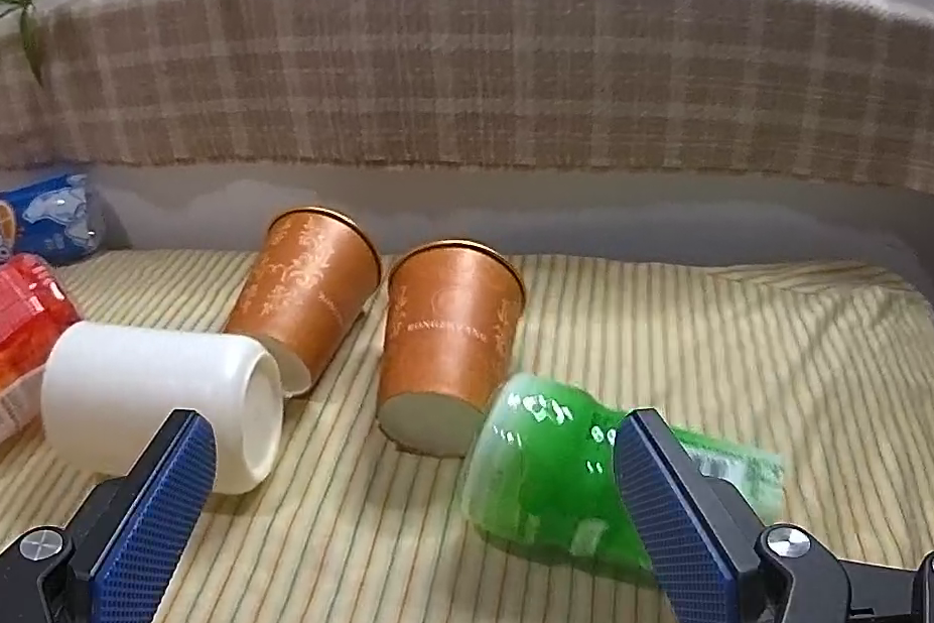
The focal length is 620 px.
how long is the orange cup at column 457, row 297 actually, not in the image 4.0 in
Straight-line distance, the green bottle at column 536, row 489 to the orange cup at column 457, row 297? 4.0 in
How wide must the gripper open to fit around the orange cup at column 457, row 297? 2.2 in
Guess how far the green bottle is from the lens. 8.0 in
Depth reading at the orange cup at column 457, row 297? 10.9 in
